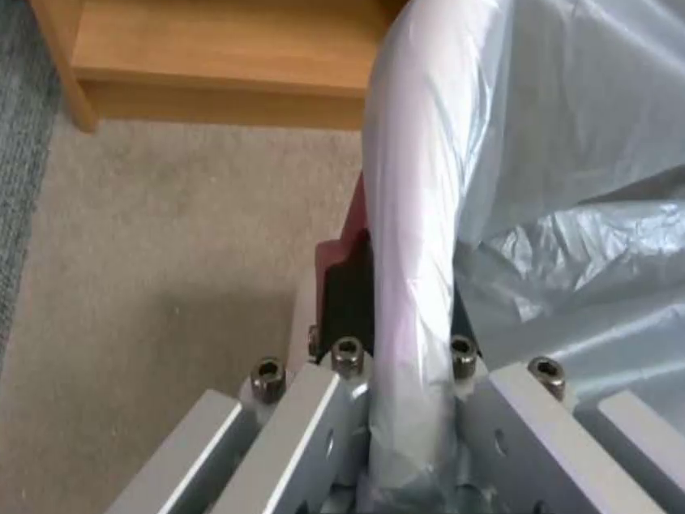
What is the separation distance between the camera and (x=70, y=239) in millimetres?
391

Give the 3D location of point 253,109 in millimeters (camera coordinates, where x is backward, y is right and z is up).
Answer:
(-462, -104, 129)

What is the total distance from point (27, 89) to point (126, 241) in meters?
0.187

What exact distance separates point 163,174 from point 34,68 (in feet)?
0.595

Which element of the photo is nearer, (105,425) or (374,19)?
(105,425)

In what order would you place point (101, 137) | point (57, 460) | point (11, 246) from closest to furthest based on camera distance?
point (57, 460)
point (11, 246)
point (101, 137)

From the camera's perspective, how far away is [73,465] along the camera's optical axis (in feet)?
1.069

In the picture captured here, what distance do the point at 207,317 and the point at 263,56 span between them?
22.0 centimetres

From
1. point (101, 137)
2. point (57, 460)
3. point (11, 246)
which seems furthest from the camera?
point (101, 137)

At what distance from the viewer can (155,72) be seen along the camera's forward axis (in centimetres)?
39.7

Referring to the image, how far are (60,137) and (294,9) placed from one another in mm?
282

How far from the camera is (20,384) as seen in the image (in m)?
0.340

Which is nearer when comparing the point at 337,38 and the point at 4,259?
the point at 4,259

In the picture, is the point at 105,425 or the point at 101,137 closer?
the point at 105,425

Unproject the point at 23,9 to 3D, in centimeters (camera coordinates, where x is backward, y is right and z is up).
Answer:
(-47.1, -38.5, 22.4)

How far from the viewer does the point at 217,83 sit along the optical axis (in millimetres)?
416

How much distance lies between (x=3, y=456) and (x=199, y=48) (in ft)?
1.072

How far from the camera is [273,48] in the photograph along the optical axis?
44.2cm

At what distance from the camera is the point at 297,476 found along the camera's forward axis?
73mm

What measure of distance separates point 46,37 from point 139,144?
11.1cm

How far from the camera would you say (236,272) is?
1.361ft

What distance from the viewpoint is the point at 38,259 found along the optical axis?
378 millimetres

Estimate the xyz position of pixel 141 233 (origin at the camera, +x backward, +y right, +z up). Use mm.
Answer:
(-408, -207, 19)
